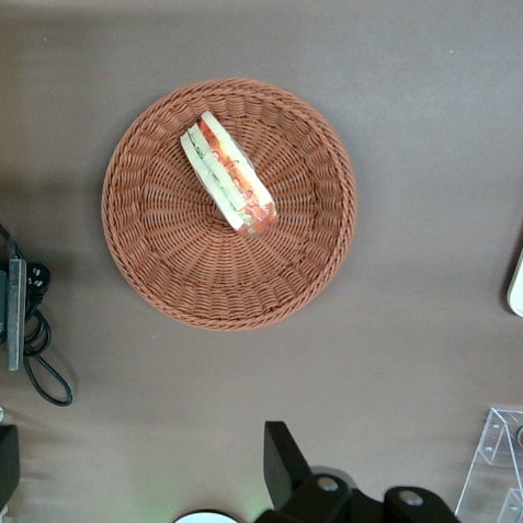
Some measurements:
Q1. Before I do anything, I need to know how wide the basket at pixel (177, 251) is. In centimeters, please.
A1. 29.1 centimetres

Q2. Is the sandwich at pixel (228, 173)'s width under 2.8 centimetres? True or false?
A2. false

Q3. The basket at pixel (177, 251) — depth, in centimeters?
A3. 55.2 centimetres

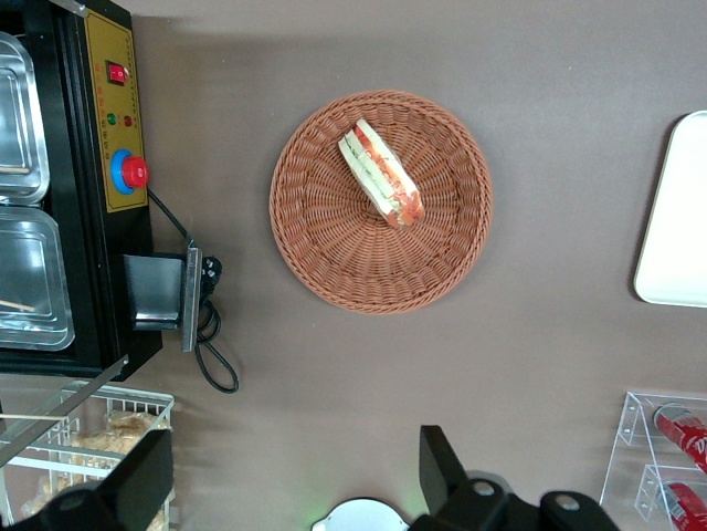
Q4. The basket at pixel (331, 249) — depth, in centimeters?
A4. 62.5 centimetres

